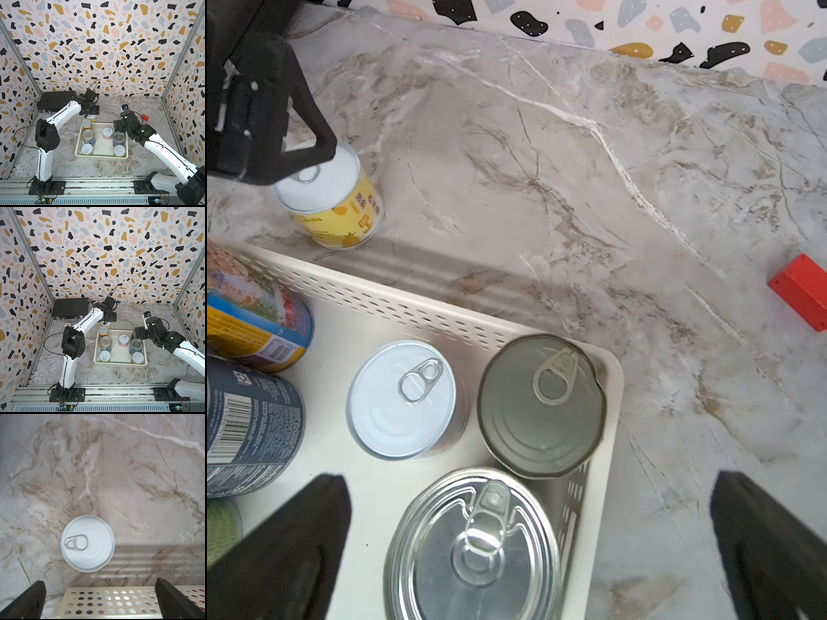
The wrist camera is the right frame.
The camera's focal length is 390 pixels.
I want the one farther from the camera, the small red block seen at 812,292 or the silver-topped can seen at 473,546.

small red block

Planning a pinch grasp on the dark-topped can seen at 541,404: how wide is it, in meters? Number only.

0.071

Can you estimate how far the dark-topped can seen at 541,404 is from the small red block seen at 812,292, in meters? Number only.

0.266

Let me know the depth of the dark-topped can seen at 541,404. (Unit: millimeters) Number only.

222

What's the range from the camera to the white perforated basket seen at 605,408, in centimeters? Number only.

22.1

